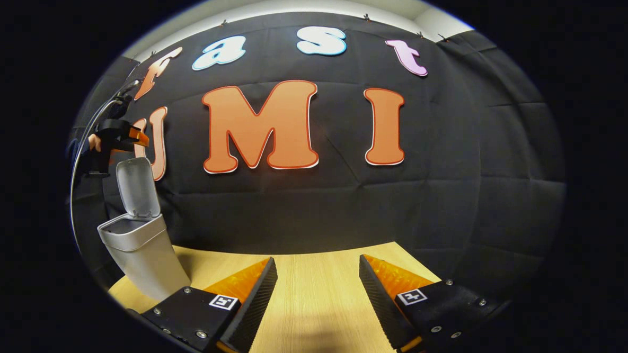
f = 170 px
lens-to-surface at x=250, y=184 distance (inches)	20.8
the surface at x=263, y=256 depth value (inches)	23.5
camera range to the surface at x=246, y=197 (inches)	21.1
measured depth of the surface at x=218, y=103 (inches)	18.0
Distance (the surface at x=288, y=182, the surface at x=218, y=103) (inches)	15.7
